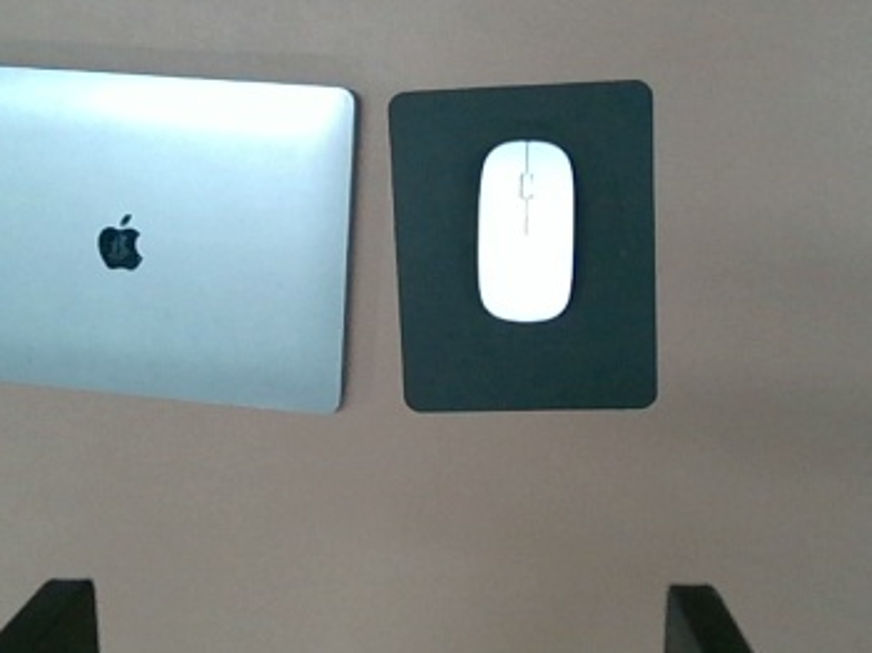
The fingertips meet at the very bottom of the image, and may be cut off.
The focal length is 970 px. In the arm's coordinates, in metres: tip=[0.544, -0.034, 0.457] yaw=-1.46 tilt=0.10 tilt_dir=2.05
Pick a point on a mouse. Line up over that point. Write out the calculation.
Mouse: at (524, 185)
Spot straight below the gripper: (492, 280)
Offset right in the image ≈ 0.021 m
Offset up in the image ≈ 0.059 m
Image right, in the arm's axes = (cos(yaw), sin(yaw)) = (cos(-1.46), sin(-1.46)) = (0.111, -0.994)
Image up, in the arm's axes = (-sin(yaw), cos(yaw)) = (0.994, 0.111)
Move = offset right × image right + offset up × image up = 0.021 × (0.111, -0.994) + 0.059 × (0.994, 0.111) = (0.061, -0.014) m
Goal = tip + move = (0.544, -0.034) + (0.061, -0.014) = (0.605, -0.048) m
Length of the move = √(0.061² + (-0.014)²) = 0.063 m
Lined up to begin with (within 0.02 m)? 0.063 ≥ 0.02, so no
